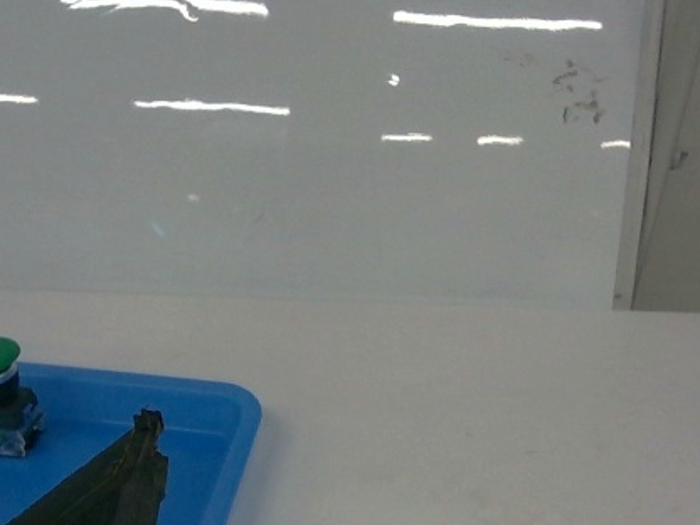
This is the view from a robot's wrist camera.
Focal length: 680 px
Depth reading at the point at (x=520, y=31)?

As far as I can tell, the point at (x=520, y=31) is 24.7 in from the camera.

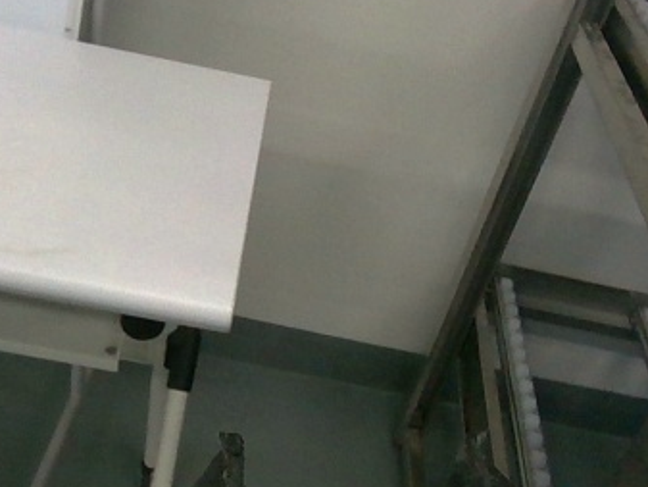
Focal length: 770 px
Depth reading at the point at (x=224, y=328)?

As far as I can tell, the point at (x=224, y=328) is 22.3 in from the camera.

